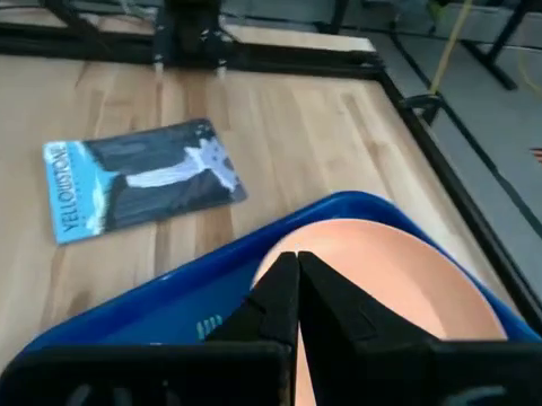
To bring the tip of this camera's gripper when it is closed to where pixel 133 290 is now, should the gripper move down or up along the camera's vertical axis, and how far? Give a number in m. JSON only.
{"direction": "down", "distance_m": 0.063}

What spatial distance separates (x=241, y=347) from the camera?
0.035 metres

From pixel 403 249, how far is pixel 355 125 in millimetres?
267

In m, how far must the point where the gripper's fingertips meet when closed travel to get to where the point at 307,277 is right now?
0.024

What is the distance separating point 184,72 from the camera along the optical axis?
0.632 metres

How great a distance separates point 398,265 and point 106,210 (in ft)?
1.113

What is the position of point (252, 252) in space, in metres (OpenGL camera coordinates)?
(-0.021, -0.054, -0.403)

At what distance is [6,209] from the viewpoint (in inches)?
15.52

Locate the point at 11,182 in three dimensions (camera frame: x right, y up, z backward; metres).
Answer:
(-0.303, 0.024, -0.419)

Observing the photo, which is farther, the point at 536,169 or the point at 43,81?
the point at 536,169

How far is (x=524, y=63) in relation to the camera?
321.4 cm

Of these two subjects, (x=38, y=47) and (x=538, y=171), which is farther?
(x=538, y=171)

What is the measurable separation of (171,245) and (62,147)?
7.92 inches

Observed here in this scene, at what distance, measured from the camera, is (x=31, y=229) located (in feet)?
1.259

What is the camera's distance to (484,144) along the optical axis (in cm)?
224.3

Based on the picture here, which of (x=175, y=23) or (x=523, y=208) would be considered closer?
(x=175, y=23)

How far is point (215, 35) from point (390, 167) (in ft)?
1.236

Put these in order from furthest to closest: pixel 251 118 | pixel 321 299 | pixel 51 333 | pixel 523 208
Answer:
1. pixel 523 208
2. pixel 251 118
3. pixel 51 333
4. pixel 321 299

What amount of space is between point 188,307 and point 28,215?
207 millimetres

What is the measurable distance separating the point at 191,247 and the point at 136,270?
0.062 meters

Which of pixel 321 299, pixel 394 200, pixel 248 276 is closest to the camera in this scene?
pixel 321 299

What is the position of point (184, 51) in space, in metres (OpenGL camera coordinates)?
(-0.150, 0.263, -0.629)

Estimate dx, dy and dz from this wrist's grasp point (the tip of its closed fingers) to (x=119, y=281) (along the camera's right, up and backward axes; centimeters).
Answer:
(-16.2, -6.0, -25.5)

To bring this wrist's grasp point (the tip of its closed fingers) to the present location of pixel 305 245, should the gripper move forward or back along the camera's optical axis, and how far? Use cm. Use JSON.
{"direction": "forward", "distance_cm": 29.0}

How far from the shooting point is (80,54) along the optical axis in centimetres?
60.1

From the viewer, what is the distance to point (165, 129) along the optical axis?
51.4 cm

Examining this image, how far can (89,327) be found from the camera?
0.314 m
